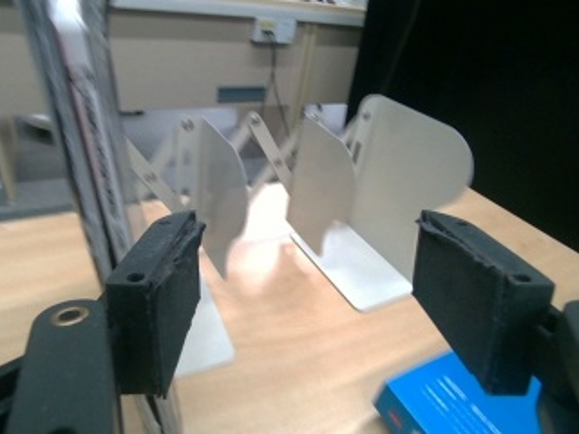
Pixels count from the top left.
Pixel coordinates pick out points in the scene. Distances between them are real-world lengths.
1. How far is pixel 18,320 located from pixel 487,69? A rough figure will do. Answer in a sentence.
The actual distance between pixel 18,320 and pixel 487,69 is close to 1.5 m.
2. Give me the depth of pixel 46,140. A rough figure will do. Answer in a sentence.
From where the picture was taken, pixel 46,140 is about 1.9 m away.
3. quick check: pixel 18,320 or pixel 270,219 closer to cam? Answer in a sentence.
Between pixel 18,320 and pixel 270,219, the lens is nearest to pixel 18,320.
